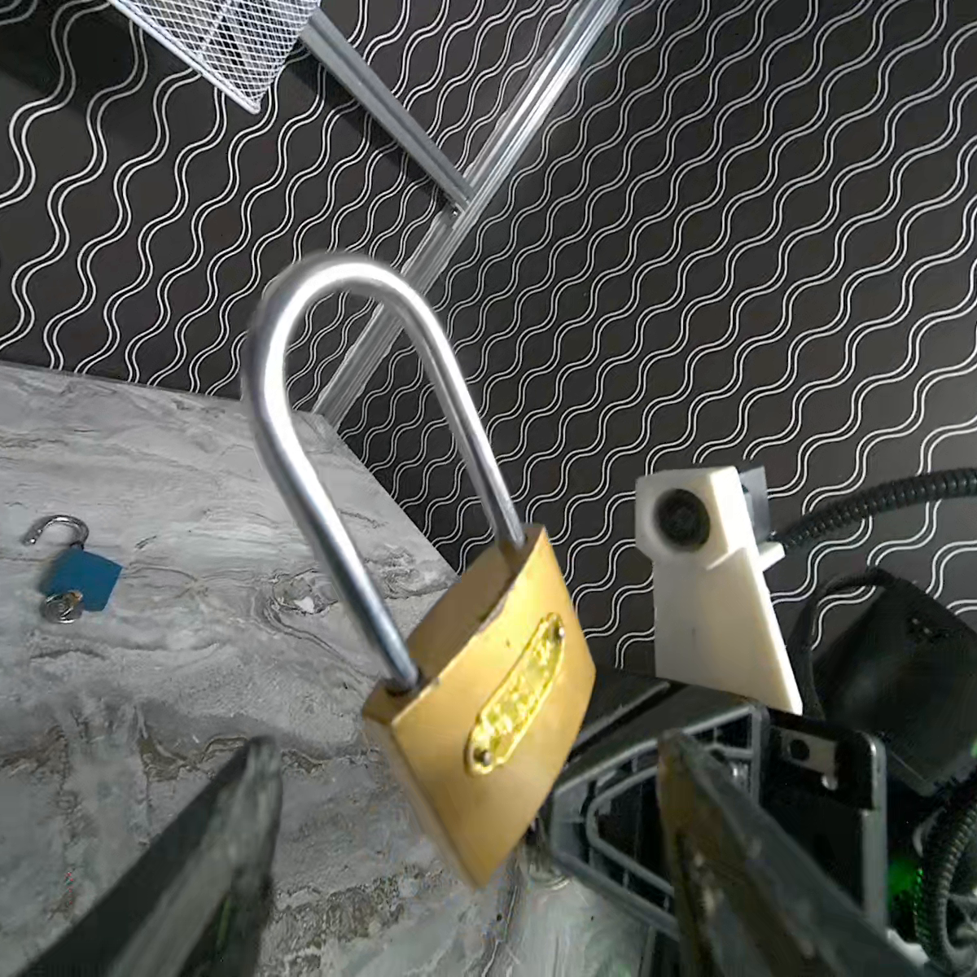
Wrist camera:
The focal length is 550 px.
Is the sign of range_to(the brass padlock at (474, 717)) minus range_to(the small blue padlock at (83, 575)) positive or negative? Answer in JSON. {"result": "negative"}
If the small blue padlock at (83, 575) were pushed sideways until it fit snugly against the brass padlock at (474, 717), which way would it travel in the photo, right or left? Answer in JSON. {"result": "right"}
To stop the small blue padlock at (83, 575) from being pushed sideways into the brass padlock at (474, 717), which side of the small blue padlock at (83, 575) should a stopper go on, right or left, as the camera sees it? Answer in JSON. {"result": "right"}
